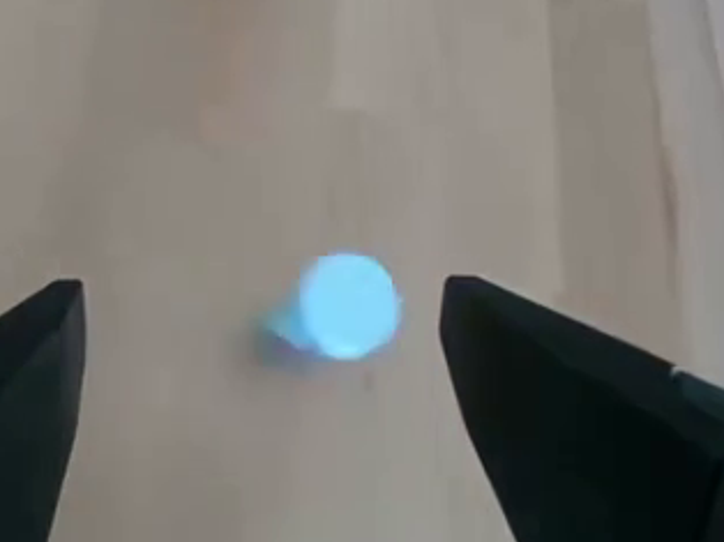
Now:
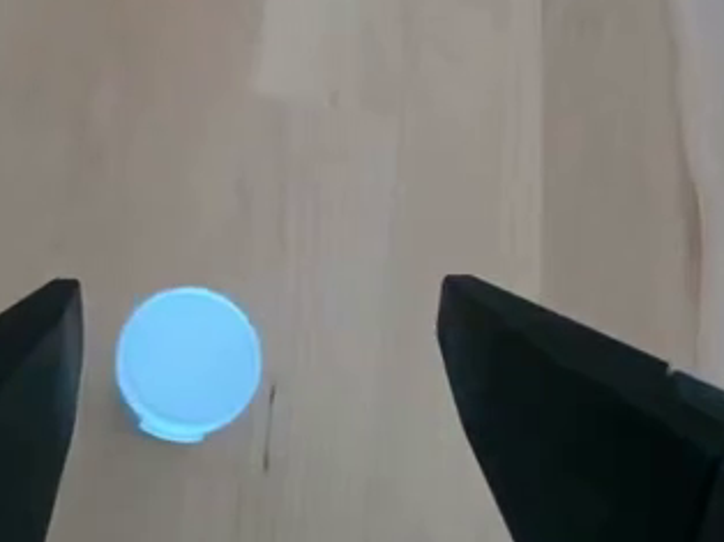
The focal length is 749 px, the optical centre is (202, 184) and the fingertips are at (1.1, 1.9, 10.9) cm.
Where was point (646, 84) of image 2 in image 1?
[632, 93]
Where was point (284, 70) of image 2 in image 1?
[350, 84]
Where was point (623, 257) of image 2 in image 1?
[619, 248]
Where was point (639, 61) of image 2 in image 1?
[626, 73]
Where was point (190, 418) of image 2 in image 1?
[352, 341]
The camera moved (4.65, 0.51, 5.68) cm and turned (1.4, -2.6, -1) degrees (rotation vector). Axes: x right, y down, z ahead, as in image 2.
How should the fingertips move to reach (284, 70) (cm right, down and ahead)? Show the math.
Same point in image 1: (350, 84)
Lens distortion: small
With the camera's turn undone = (350, 84) rotated by (-1.4, 2.6, 1) degrees = (387, 105)
Shift in x = 387 − 284 = 103 px
Pixels from centre = 387 − 202 = 185 px
Depth = (focal length × move right − pixels from centre × move ahead) ÷ shift = (749 × 4.65 − 185 × 5.68) ÷ 103 = (3482.85 − 1050.8) ÷ 103 = 2432.05 ÷ 103 = 23.6 cm
Right of the camera = (x − centre x) × depth ÷ focal length = (284 − 202) × 23.6 ÷ 749 = 2.6 cm
Down from the camera = (y − centre y) × depth ÷ focal length = (70 − 184) × 23.6 ÷ 749 = -3.6 cm
From the fingertips = (right, down, depth) − fingertips = (2.6, -3.6, 23.6) − (1.1, 1.9, 10.9) = (1.5, -5.5, 12.7) cm
Is that point where the fingertips would close? no
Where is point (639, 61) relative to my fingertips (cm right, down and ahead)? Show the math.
Same point in image 1: (626, 73)
Lens distortion: small
With the camera's turn undone = (626, 73) rotated by (-1.4, 2.6, 1) degrees = (672, 97)
Shift in y = 97 − 61 = 36 px
Pixels from centre = 97 − 184 = -87 px
Depth = (focal length × move down − pixels from centre × move ahead) ÷ shift = (749 × 0.51 − (-87) × 5.68) ÷ 36 = (381.99 − (-494.16)) ÷ 36 = 876.15 ÷ 36 = 24.3 cm
Right of the camera ≈ 14.4 cm
Down from the camera ≈ -4.0 cm
From the fingertips = (right, down, depth) − fingertips = (14.4, -4.0, 24.3) − (1.1, 1.9, 10.9) = (13.3, -5.9, 13.4) cm
Is that point where the fingertips would close? no
